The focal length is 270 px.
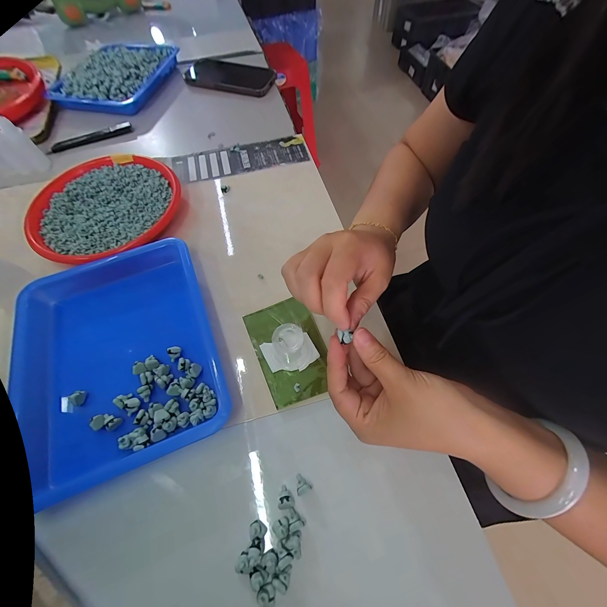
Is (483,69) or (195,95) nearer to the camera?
(483,69)

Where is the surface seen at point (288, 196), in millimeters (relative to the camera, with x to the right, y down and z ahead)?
(-20, -144, 365)

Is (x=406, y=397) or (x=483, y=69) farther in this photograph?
(x=483, y=69)

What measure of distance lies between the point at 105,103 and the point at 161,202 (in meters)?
0.258

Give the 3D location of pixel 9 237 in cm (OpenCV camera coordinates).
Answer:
(-37.4, -8.4, 34.5)

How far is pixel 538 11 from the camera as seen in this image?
0.551ft

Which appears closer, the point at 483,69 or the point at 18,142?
the point at 483,69

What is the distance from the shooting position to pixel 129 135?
0.437 m

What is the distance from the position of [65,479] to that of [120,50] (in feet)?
2.180

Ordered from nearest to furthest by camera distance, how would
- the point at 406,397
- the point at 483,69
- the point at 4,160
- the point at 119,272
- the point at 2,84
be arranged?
the point at 406,397, the point at 483,69, the point at 119,272, the point at 4,160, the point at 2,84

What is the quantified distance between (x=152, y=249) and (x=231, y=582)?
0.302 m

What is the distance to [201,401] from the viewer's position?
0.240 m

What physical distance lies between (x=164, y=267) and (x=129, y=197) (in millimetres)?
127

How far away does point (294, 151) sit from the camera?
420 millimetres

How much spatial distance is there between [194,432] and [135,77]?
23.33 inches

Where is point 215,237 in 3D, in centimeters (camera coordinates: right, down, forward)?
(-11.2, -8.4, 34.7)

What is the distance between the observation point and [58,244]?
1.018 feet

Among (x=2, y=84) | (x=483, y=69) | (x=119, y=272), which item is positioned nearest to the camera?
(x=483, y=69)

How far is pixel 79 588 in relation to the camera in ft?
0.591

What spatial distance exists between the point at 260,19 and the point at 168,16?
1.184 meters

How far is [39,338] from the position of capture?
28.8 cm

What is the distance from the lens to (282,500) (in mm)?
204

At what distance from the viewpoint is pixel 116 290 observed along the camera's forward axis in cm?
30.7
